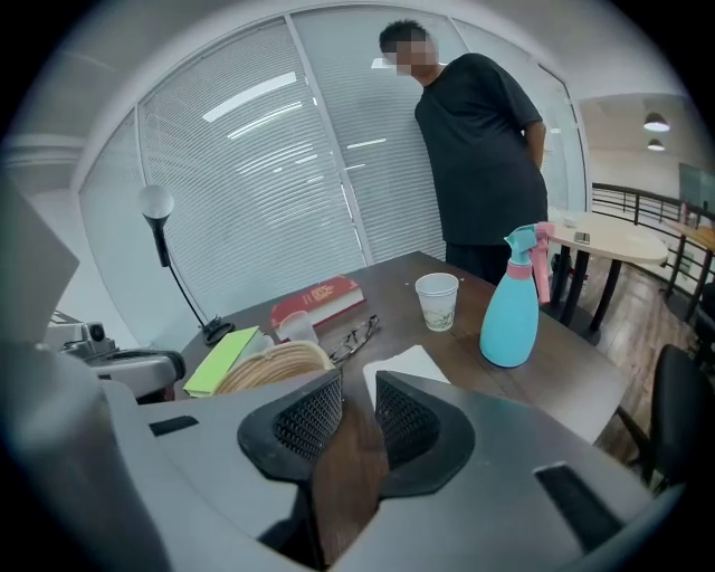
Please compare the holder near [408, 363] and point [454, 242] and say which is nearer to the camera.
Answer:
The holder near [408, 363].
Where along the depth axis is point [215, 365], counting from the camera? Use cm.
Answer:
Approximately 33.7 cm.
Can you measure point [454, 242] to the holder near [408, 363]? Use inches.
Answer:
Approximately 22.3 in.
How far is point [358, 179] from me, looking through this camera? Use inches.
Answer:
Approximately 27.8 in.
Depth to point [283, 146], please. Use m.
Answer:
Approximately 0.597 m.
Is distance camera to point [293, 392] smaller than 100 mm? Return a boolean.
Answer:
True
